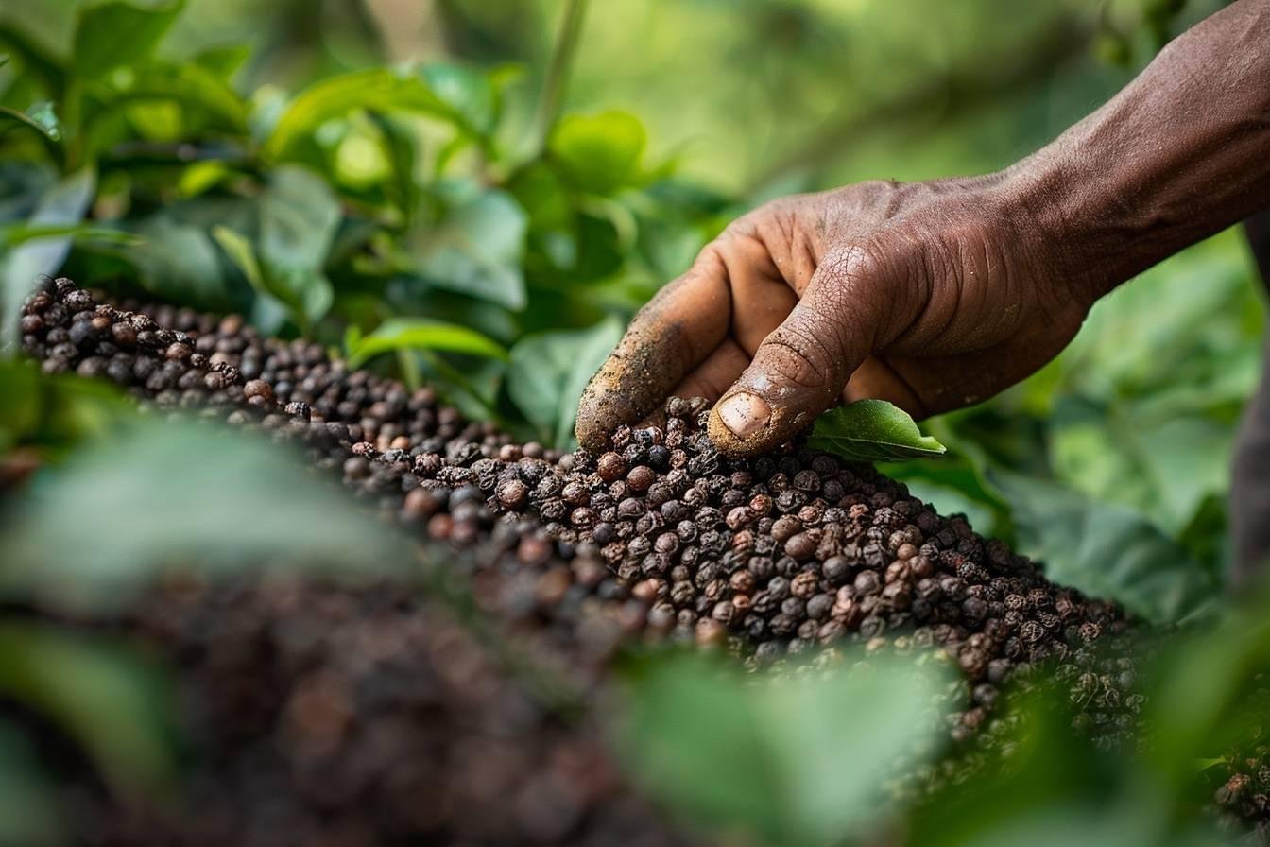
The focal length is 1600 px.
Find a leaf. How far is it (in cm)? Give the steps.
Pixel: (1104, 548)
Opposite edges: (985, 475), (1208, 605)
Apparent span = sqrt((1208 - 985)^2 + (605 - 475)^2) = 258 px
True span ≈ 9.5 cm
Distance from the camera = focal length * true span / apparent span = 1600 * 9.5 / 258 = 58.9 cm
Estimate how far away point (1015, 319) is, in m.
0.562
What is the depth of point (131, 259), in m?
0.576
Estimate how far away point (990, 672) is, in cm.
44.7
